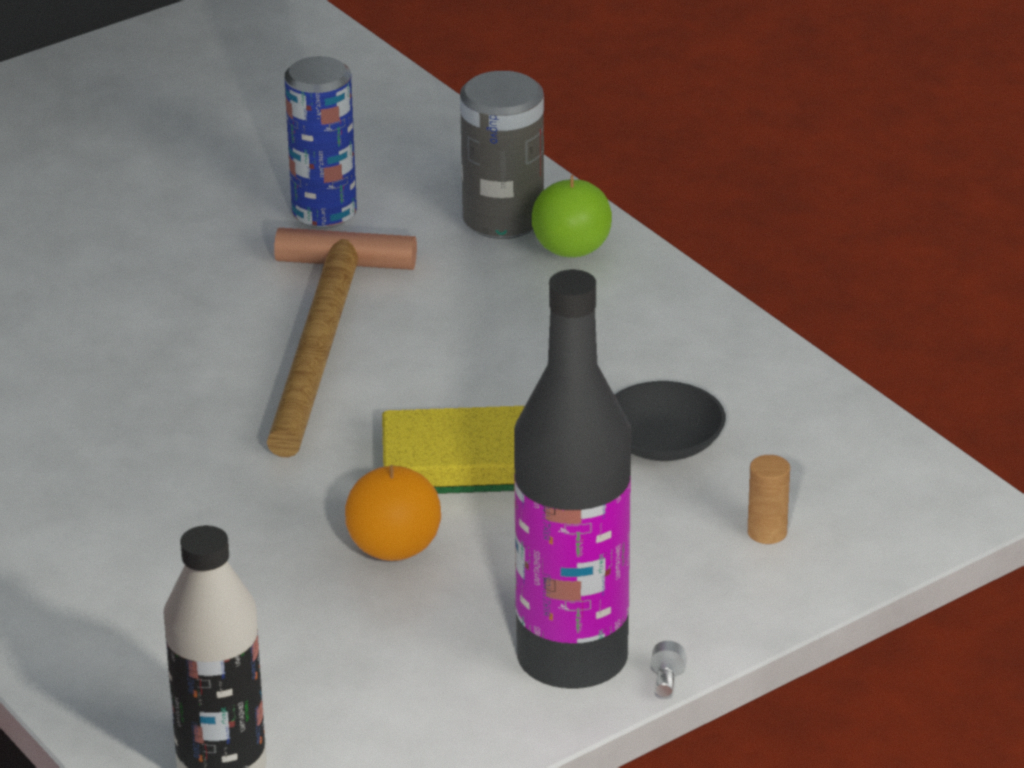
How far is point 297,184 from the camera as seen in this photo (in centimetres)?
271.1

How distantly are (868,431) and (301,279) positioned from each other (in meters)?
0.478

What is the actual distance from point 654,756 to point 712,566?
1069 mm

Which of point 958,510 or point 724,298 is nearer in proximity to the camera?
point 958,510

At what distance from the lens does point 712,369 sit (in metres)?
2.562

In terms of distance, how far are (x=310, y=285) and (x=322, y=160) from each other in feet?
0.341

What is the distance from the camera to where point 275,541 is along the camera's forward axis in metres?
2.394

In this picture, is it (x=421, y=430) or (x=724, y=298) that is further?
(x=724, y=298)

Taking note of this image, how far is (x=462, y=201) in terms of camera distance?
2.722 meters

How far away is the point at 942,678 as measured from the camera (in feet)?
11.484

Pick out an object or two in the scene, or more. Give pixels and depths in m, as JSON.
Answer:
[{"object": "can", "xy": [321, 141], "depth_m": 2.678}, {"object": "hammer", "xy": [325, 313], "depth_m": 2.585}]

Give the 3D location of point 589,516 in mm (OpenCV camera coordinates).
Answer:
(50, 85, 2177)

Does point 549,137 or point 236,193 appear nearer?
point 236,193

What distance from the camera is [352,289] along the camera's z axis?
8.716 feet

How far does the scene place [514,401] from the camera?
253.1cm

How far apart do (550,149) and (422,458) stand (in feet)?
6.478

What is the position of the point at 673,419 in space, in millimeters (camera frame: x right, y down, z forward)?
(120, 26, 2503)

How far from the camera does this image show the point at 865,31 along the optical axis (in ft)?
15.141
